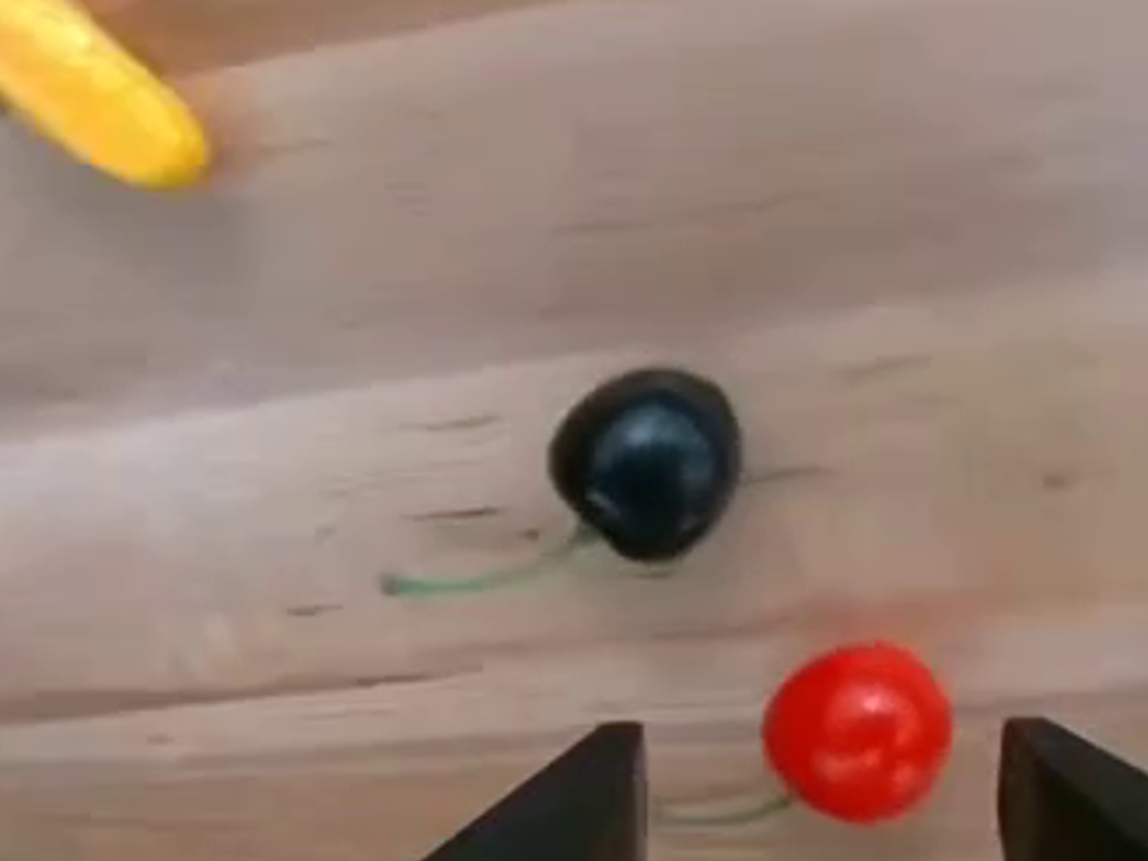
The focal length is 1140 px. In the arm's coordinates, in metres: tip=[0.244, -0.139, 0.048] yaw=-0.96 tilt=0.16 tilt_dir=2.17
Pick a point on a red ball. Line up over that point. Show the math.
Red ball: at (859, 726)
Going straight down, the gripper lands at: (866, 565)
Gap right in the picture ≈ 0.000 m
Gap up in the picture ≈ -0.017 m
Picture right, in the arm's axes = (cos(yaw), sin(yaw)) = (cos(-0.96), sin(-0.96)) = (0.574, -0.819)
Picture up, in the arm's axes = (-sin(yaw), cos(yaw)) = (0.819, 0.574)
Move = gap right × picture right + gap up × picture up = 0.000 × (0.574, -0.819) + (-0.017) × (0.819, 0.574) = (-0.014, -0.010) m
Goal = tip + move = (0.244, -0.139) + (-0.014, -0.010) = (0.230, -0.149) m
Distance to move = √((-0.014)² + (-0.010)²) = 0.017 m
Lined up already (within 0.02 m)? 0.017 < 0.02, so yes
